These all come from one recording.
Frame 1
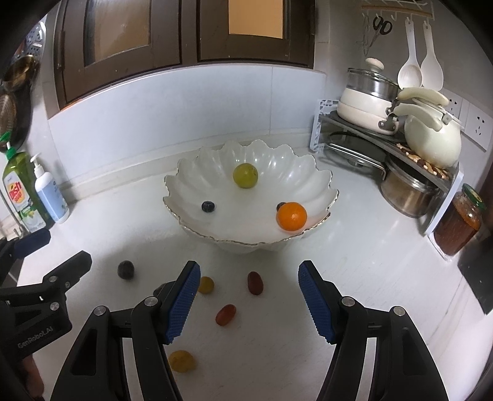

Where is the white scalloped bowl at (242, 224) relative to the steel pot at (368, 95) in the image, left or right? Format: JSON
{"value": "left"}
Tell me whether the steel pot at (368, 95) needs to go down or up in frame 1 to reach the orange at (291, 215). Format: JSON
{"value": "down"}
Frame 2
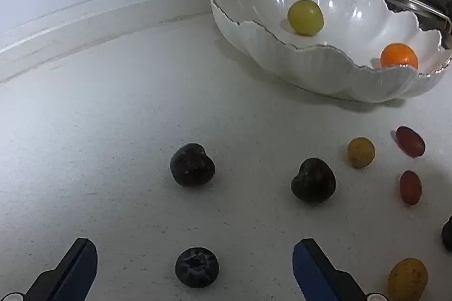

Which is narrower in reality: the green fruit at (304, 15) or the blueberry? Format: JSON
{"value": "blueberry"}
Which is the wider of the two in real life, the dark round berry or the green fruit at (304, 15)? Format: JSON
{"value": "green fruit"}
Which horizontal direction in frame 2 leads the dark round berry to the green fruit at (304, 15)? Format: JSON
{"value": "right"}
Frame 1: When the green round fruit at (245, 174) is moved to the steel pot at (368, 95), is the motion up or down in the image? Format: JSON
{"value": "up"}
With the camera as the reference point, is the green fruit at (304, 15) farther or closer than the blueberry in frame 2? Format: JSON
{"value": "farther"}
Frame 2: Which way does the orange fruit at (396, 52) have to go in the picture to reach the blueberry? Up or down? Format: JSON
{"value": "down"}
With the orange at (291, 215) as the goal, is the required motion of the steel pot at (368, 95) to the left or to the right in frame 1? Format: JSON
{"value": "left"}
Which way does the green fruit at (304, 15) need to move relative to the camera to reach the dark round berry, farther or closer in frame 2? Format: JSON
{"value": "closer"}
